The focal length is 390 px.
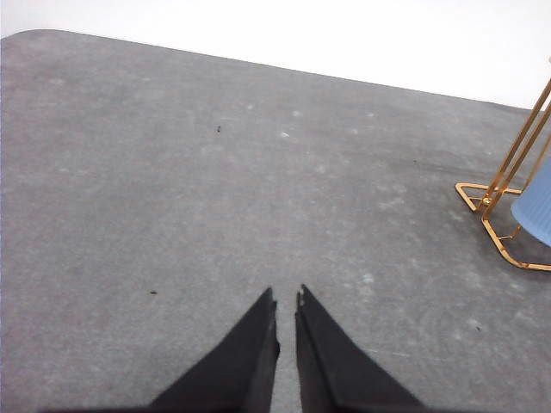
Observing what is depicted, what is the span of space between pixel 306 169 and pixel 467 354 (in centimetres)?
23.4

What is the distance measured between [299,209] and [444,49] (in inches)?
19.79

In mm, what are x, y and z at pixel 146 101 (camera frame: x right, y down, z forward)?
(-175, -132, 493)

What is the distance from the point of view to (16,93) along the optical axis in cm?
45.2

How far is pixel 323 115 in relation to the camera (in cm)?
55.1

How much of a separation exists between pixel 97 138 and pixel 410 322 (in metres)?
0.338

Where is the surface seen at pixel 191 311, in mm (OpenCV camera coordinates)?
(-60, 66, 246)

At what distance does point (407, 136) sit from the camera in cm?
54.1

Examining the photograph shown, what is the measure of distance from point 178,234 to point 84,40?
1.720 ft

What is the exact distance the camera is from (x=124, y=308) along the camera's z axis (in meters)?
0.239

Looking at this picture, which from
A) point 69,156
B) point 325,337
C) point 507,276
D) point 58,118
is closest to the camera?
point 325,337

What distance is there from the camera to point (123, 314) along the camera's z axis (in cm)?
23.6

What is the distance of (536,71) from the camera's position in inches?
27.56

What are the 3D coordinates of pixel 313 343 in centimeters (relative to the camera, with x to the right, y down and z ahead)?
(0.6, 3.2, 9.1)

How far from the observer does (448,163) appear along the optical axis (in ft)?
1.613

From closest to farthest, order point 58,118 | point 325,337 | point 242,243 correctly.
point 325,337, point 242,243, point 58,118

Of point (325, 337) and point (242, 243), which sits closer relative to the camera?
point (325, 337)

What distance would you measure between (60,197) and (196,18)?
0.470 meters

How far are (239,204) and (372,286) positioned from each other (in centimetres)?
13.4

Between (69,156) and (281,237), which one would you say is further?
(69,156)

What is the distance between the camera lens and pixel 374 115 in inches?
23.01

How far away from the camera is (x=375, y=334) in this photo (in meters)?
0.256

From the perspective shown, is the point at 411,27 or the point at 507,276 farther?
the point at 411,27
